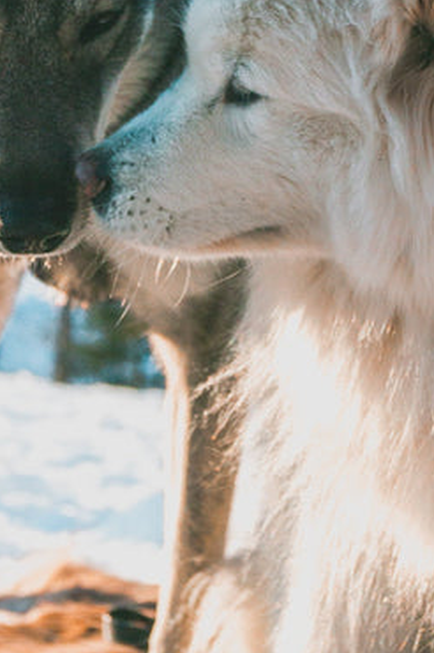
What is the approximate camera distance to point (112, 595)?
411cm

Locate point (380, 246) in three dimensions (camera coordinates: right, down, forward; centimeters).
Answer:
(22, -11, 174)

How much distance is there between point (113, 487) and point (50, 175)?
3.56m

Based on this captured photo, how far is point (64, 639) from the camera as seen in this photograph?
12.0 ft

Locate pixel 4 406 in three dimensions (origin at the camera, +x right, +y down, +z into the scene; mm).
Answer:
(-1181, 443, 7138)

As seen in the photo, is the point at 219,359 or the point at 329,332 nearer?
the point at 329,332

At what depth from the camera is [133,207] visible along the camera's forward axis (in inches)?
77.0

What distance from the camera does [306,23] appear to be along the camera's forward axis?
1.75 metres

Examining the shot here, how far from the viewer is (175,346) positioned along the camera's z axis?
280 centimetres

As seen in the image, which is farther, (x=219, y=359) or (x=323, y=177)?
(x=219, y=359)

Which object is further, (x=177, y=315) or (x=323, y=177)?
(x=177, y=315)

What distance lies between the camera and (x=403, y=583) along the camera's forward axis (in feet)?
6.47

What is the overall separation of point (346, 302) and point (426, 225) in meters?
0.27

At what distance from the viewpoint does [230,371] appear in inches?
93.0

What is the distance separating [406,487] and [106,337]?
12.6 m

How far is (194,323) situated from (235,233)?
0.85 metres

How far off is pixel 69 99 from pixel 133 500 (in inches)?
129

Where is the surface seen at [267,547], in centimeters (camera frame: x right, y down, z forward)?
(9, 41, 241)

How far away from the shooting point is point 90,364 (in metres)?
14.5

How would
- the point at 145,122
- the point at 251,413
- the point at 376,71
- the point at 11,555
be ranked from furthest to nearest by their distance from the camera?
1. the point at 11,555
2. the point at 251,413
3. the point at 145,122
4. the point at 376,71

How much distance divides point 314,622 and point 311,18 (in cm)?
96

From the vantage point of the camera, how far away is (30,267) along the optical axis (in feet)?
9.50

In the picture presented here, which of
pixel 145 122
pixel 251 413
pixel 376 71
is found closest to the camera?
pixel 376 71
